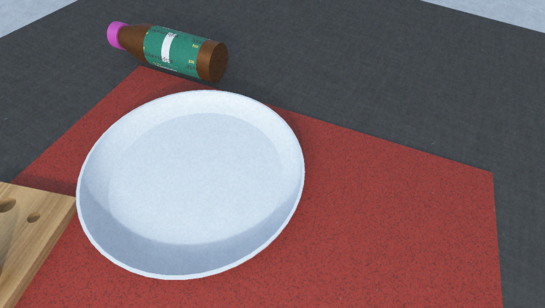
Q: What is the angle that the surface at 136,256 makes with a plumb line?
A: 60 degrees
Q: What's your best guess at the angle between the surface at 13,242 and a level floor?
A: 0 degrees
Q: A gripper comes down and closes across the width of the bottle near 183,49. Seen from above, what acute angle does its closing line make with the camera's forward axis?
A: 21 degrees
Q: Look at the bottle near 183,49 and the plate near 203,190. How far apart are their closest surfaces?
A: 2.2cm
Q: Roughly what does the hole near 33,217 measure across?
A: 0.9cm
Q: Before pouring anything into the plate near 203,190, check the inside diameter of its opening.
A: 17.8cm
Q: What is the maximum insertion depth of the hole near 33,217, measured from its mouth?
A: 0.4cm
